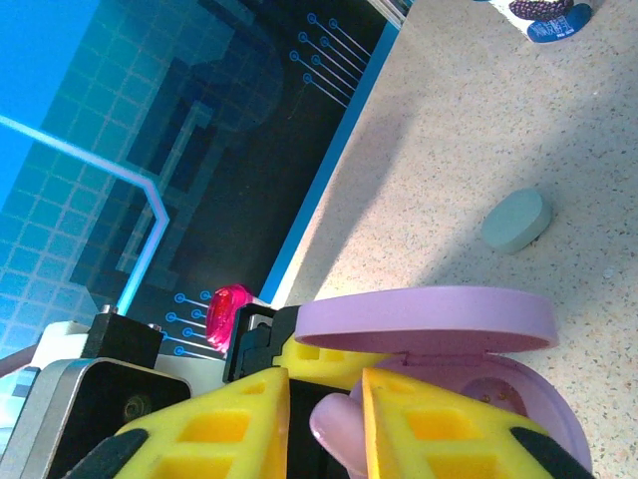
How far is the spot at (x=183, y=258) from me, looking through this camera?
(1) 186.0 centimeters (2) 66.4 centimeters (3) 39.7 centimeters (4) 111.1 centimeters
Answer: 2
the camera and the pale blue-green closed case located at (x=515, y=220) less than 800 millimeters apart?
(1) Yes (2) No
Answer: 1
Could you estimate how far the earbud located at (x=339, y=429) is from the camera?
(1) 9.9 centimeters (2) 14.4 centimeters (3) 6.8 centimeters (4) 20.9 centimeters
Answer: 1
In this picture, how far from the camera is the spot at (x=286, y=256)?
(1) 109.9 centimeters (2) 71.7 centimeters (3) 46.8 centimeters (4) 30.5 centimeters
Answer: 2
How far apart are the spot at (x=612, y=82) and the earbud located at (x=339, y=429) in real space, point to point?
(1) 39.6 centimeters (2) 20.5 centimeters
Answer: 1
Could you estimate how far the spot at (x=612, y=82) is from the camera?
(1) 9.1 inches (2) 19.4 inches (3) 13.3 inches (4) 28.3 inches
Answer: 3
